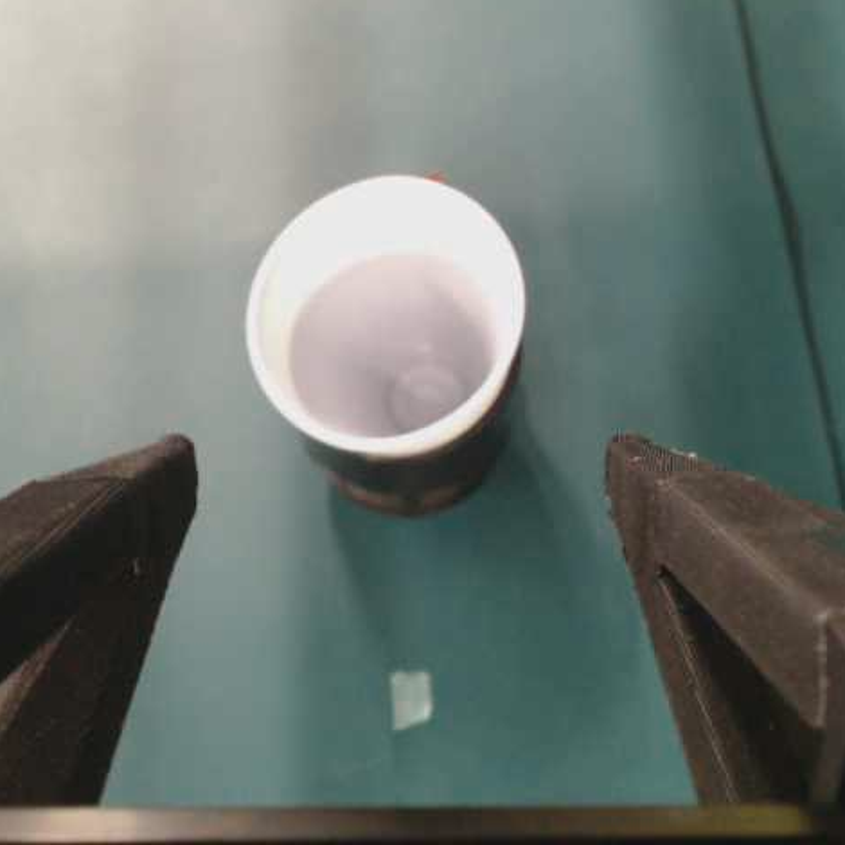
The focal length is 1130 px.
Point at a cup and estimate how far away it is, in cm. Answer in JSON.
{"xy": [385, 319], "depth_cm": 36.1}
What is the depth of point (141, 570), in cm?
11.2
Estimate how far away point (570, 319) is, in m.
0.405
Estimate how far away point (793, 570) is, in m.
0.077
